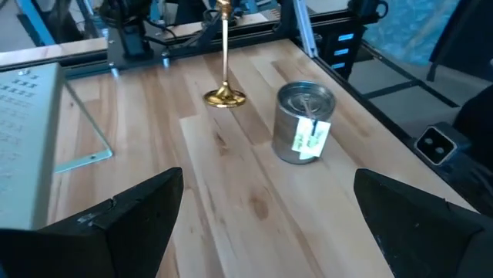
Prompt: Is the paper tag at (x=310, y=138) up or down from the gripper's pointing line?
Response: down

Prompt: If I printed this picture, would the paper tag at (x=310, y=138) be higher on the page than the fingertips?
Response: yes

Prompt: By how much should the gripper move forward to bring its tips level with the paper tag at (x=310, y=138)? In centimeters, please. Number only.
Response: 19.8

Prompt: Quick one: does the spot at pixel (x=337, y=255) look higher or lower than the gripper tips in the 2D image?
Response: lower

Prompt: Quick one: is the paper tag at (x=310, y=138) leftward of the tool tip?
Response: no

